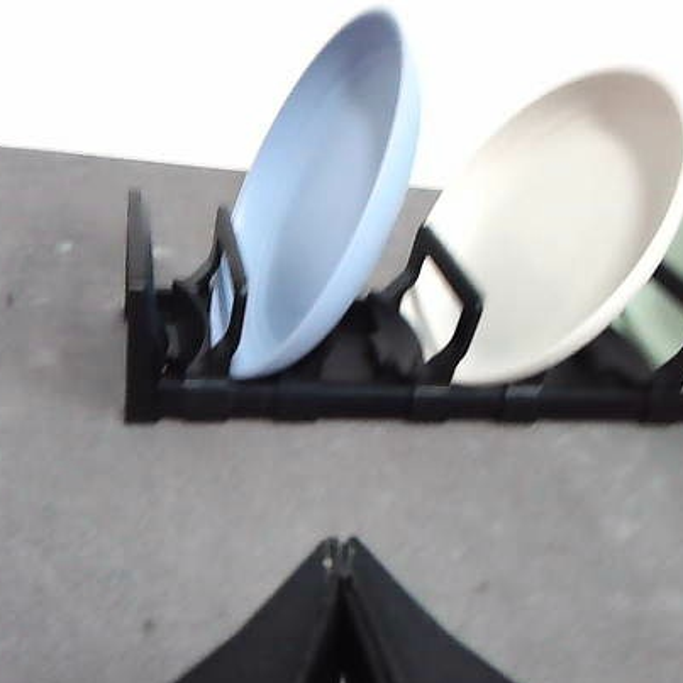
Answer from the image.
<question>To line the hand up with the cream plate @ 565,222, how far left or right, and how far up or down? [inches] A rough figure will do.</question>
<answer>5 in right, 1 in up</answer>
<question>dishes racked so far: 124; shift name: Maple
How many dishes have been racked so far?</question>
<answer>So far, 124 dishes have been racked.</answer>
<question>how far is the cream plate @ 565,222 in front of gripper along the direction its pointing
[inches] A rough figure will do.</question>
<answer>approx. 15 in</answer>
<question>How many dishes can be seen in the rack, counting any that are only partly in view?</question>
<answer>Three dishes</answer>
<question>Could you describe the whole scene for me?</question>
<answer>A black rack stands on a grey, slightly speckled surface and holds a light blue dish, a cream dish and part of a green one, all tilted on edge. The dark tips of a gripper point in from the bottom, and the background at the top is bright white.</answer>
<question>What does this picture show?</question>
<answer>It shows pastel-coloured dishes leaning in a black rack on a grey surface, with a dark gripper in the foreground.</answer>
